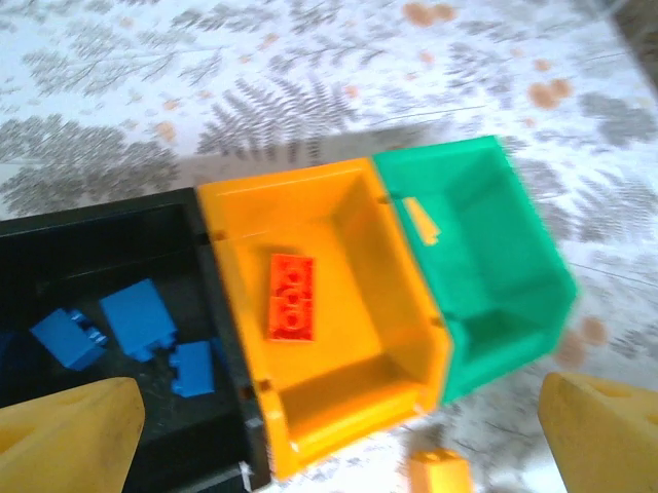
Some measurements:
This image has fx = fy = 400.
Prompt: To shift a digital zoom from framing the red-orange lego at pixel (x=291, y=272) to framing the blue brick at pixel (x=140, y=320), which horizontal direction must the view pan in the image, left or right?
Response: Left.

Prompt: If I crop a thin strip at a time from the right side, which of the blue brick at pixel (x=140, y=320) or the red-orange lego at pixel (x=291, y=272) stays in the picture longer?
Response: The blue brick.

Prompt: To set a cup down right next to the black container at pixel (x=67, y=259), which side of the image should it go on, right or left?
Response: Left.

